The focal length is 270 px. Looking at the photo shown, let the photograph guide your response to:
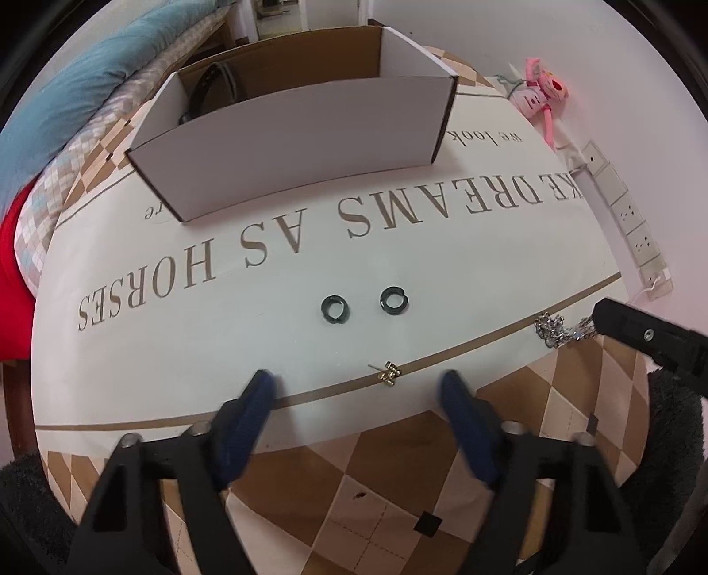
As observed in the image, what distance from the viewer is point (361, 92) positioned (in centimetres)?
10.3

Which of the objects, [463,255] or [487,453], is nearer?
[487,453]

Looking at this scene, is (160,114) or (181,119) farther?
(181,119)

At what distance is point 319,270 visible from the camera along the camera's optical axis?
5.53 inches

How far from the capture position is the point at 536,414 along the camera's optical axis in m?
0.115

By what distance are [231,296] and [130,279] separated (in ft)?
0.294

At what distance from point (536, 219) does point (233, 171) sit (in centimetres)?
19.8

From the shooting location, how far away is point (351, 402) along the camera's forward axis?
0.120 metres

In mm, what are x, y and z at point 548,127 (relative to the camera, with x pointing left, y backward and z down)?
(-528, -487, -476)

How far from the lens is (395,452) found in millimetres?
112

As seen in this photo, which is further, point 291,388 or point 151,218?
point 151,218

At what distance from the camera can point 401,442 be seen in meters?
0.113

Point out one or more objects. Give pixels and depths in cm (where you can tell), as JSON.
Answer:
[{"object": "small gold earring", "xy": [390, 374], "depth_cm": 12.4}, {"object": "silver chain", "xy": [553, 332]}, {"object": "printed tablecloth", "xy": [443, 274], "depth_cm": 14.0}, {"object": "white cardboard box", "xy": [288, 146], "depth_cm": 12.6}]

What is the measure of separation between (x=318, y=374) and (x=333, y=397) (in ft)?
0.043

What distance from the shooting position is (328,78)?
17.8 cm

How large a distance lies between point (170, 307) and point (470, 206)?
7.67 inches

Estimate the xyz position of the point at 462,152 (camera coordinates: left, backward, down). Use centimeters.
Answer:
(-8.1, -17.2, -11.2)

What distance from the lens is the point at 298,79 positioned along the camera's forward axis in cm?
17.1
